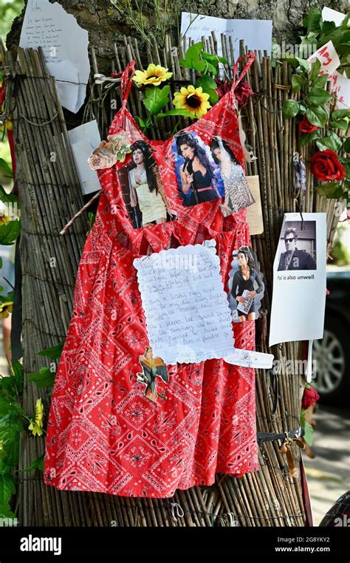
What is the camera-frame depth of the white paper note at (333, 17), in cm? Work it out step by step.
Edges: (321, 11), (343, 20)
True size across the view ≈ 7.9 cm
Size in pixels = √((343 − 321)² + (20 − 11)²) = 24 px
Focal length ≈ 670 px
Depth = focal length × true size / size in pixels = 670 × 7.9 / 24 = 220.5 cm
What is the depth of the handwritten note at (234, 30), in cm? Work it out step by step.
Edges: (180, 32), (271, 41)
True size across the view ≈ 29.6 cm
Size in pixels = √((271 − 180)² + (41 − 32)²) = 91 px
Depth = focal length × true size / size in pixels = 670 × 29.6 / 91 = 217.9 cm
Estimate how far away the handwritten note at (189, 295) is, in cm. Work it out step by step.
Edges: (174, 248), (196, 363)
True size across the view ≈ 34.4 cm
Size in pixels = √((196 − 174)² + (363 − 248)²) = 117 px
Depth = focal length × true size / size in pixels = 670 × 34.4 / 117 = 197.0 cm
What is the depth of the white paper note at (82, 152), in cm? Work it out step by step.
Edges: (82, 124), (97, 191)
True size across the view ≈ 21.4 cm
Size in pixels = √((97 − 82)² + (191 − 124)²) = 69 px
Depth = focal length × true size / size in pixels = 670 × 21.4 / 69 = 207.8 cm
